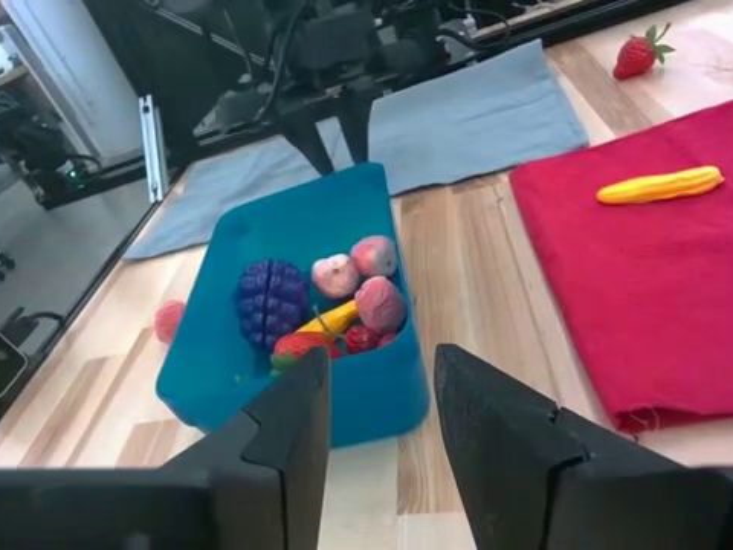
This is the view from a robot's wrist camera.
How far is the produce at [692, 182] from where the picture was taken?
29.3 cm
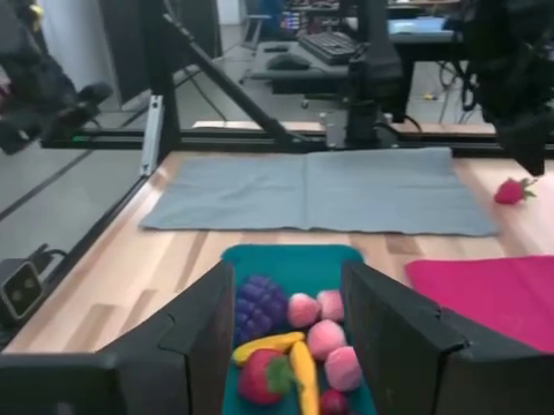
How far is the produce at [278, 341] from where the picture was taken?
31.3 cm
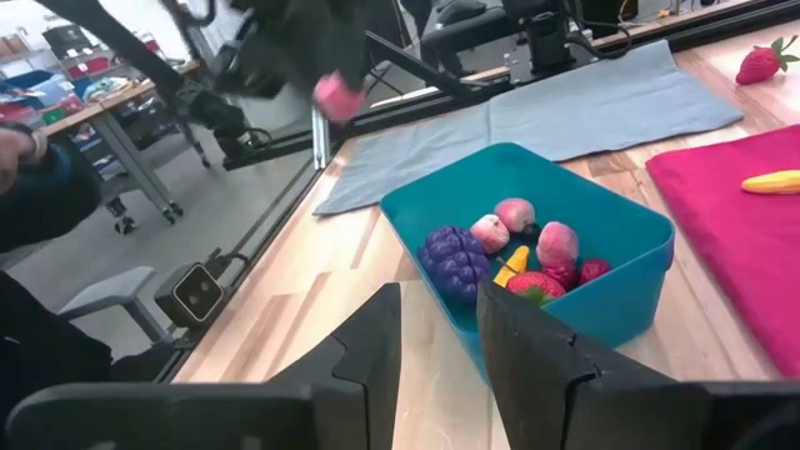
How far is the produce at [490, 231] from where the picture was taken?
31.6 cm
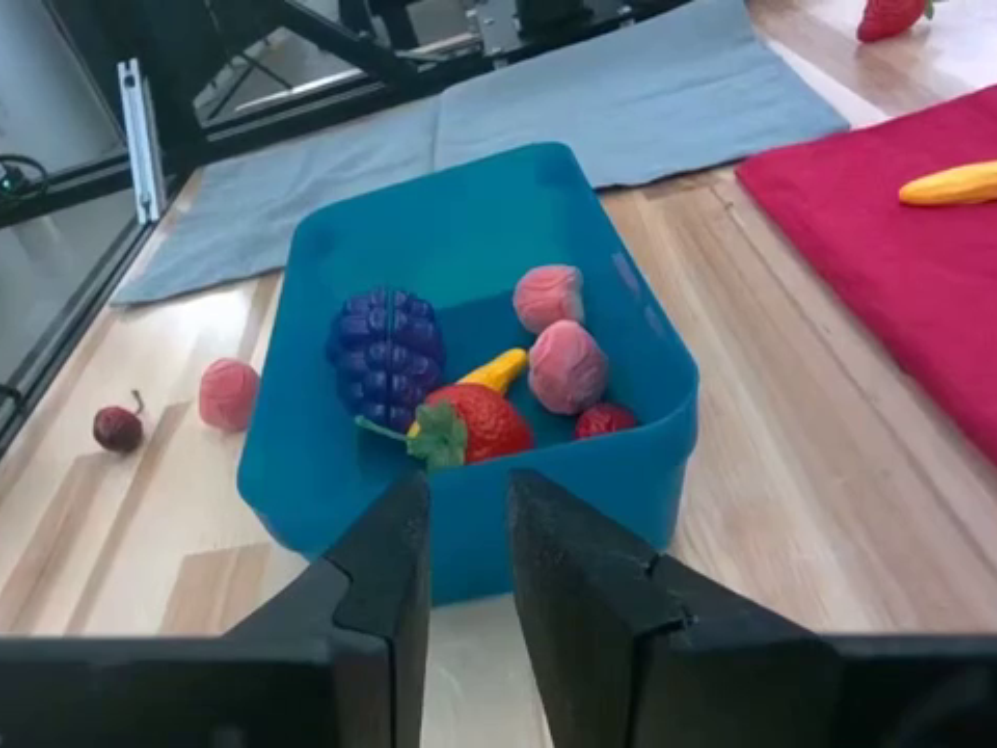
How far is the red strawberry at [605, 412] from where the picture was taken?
23.0 cm
